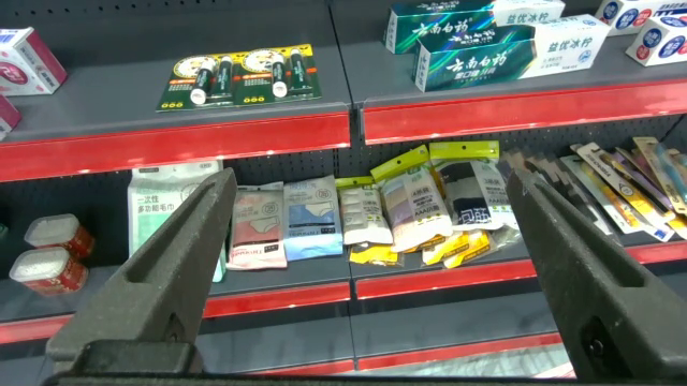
From the lens, the spot at pixel column 292, row 315 is about 101.4 cm away.
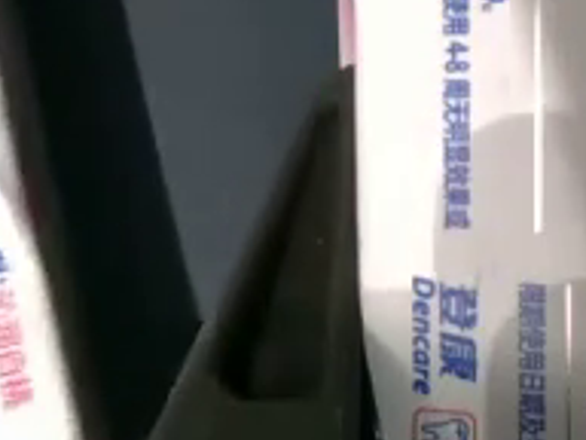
From the lens, the spot at pixel column 77, row 194 is about 21.0 cm away.
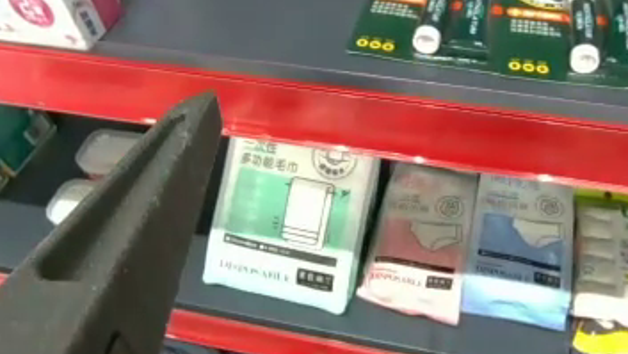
From the lens, the spot at pixel column 314, row 201 is about 68.5 cm away.
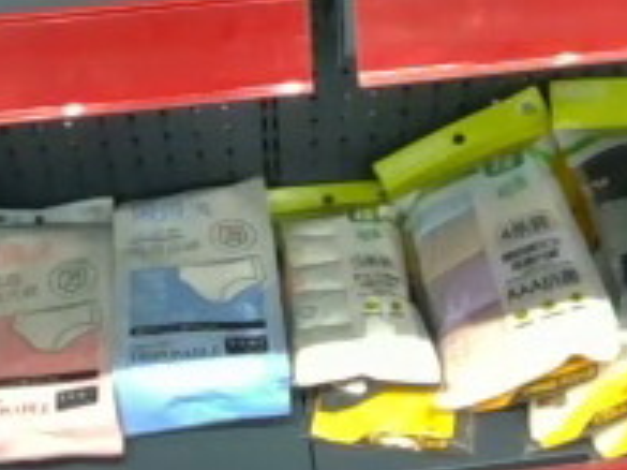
From the lens, the spot at pixel column 194, row 101 is about 39.1 cm away.
